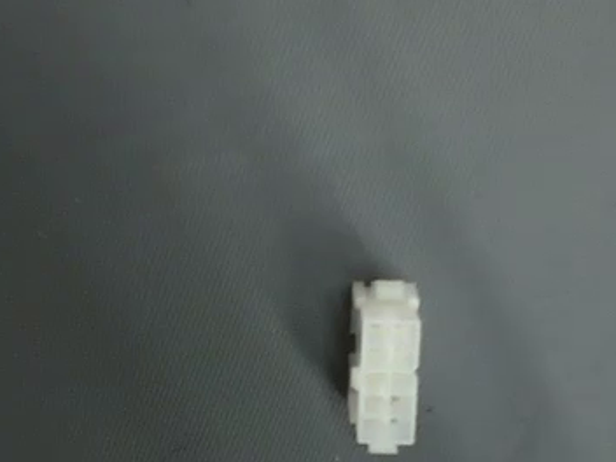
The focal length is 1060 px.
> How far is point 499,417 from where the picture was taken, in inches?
8 in or so.
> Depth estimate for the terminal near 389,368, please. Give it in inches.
Around 7 in.
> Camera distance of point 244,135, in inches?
That's 7 in.
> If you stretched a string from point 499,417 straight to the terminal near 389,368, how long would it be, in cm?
It's about 3 cm.
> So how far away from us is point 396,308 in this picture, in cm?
I'd estimate 17 cm.
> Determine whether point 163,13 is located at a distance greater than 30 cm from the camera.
no
